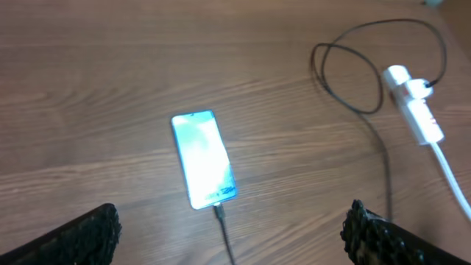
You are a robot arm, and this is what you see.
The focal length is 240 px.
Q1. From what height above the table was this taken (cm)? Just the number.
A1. 39.2

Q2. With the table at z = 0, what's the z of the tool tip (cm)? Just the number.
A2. 29.5

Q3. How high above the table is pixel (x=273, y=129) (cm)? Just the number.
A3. 0.0

